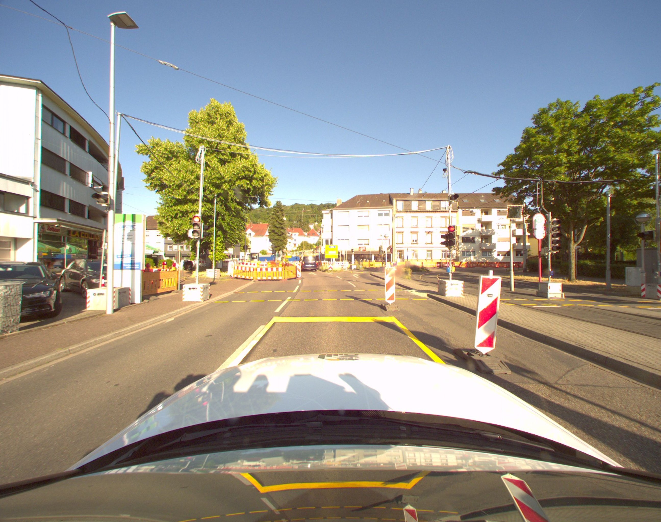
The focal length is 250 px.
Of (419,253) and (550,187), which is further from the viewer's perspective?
(419,253)

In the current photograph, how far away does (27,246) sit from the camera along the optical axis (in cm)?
1477

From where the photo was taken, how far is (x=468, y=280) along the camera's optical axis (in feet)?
62.2

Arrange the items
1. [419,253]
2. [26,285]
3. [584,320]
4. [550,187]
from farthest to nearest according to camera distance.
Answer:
[419,253] → [550,187] → [584,320] → [26,285]

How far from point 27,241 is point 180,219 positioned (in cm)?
810

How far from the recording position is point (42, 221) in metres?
15.0

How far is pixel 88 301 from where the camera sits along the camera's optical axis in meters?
8.82

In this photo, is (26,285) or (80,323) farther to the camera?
(80,323)

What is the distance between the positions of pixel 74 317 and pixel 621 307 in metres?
16.2

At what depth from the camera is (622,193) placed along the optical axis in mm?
14412

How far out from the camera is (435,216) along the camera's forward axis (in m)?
50.5

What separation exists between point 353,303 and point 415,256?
45.3 metres

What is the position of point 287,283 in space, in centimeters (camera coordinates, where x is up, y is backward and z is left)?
(-155, -1608, 312)

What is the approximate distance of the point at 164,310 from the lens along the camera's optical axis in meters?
7.48

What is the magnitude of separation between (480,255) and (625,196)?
37.7m

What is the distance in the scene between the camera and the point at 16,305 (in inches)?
195

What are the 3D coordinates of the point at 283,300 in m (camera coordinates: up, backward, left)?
(-1.52, -9.35, 1.94)

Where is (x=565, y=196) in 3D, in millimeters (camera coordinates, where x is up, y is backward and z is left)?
(3865, -15421, -14356)

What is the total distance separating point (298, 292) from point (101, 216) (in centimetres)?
2513

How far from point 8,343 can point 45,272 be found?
3997mm

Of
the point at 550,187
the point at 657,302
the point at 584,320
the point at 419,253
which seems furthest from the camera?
the point at 419,253

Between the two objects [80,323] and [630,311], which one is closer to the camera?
[80,323]

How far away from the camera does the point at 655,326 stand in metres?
5.73
